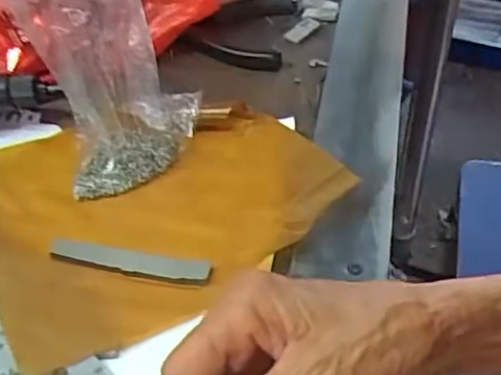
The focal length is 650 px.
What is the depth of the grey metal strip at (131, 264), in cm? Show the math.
Opposite edges: (50, 250), (211, 275)
Physical size ≈ 8.7 cm
Size in pixels = √((211 − 50)² + (275 − 250)²) = 163 px
Depth = focal length × physical size ÷ size in pixels = 650 × 8.7 ÷ 163 = 34.7 cm
